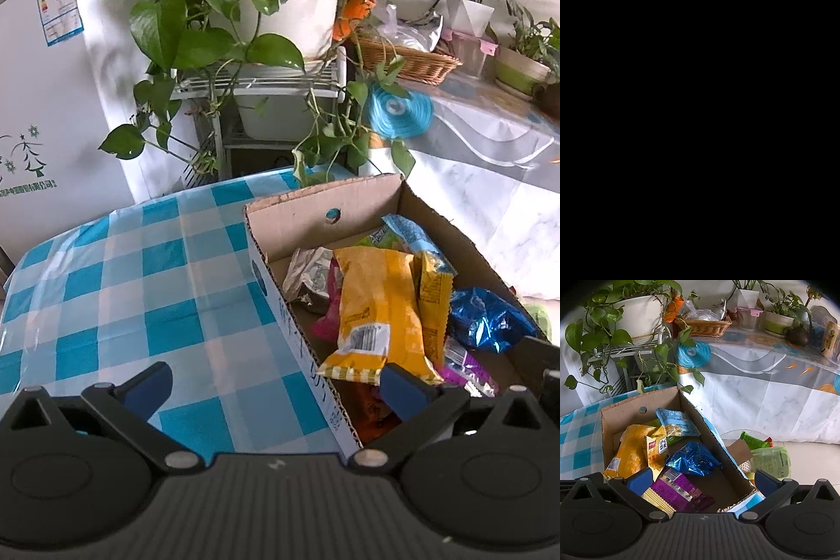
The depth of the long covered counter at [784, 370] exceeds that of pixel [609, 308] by 0.17 metres.
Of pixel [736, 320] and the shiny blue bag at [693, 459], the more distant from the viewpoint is pixel [736, 320].
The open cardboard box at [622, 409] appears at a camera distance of 0.33 metres.
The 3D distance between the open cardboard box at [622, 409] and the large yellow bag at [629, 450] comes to 0.15 metres.
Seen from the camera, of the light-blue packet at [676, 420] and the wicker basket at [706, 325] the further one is the wicker basket.
